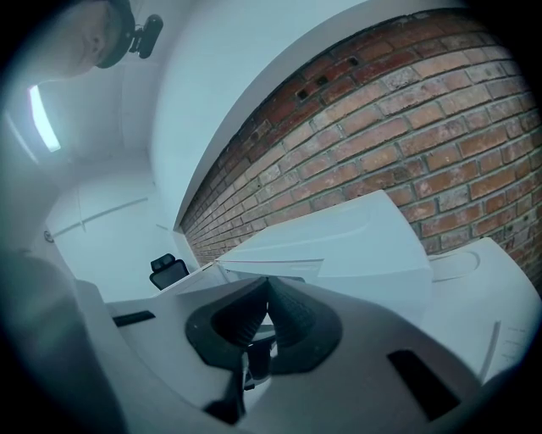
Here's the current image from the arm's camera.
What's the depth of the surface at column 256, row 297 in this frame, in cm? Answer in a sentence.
From the viewpoint of this photo, the surface at column 256, row 297 is 8.9 cm away.

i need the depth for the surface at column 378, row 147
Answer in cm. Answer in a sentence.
The distance between the lens and the surface at column 378, row 147 is 26.2 cm.

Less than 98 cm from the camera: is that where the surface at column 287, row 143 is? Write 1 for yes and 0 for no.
1

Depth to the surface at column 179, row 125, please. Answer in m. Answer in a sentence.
Relative to the camera, the surface at column 179, row 125 sits at a depth of 0.590 m.

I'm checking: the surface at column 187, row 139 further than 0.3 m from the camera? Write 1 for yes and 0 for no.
1

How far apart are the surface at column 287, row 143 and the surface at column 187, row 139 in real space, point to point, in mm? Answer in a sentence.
The distance from the surface at column 287, row 143 to the surface at column 187, row 139 is 553 mm.

